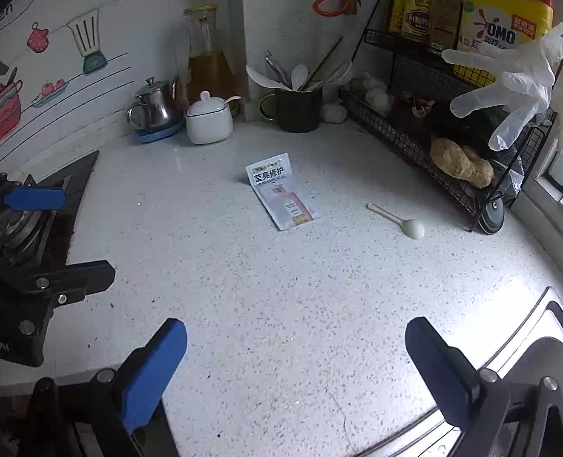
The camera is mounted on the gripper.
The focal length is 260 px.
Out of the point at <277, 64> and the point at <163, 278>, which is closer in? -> The point at <163, 278>
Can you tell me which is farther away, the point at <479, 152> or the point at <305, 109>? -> The point at <305, 109>
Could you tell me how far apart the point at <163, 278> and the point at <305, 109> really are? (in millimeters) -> 368 mm
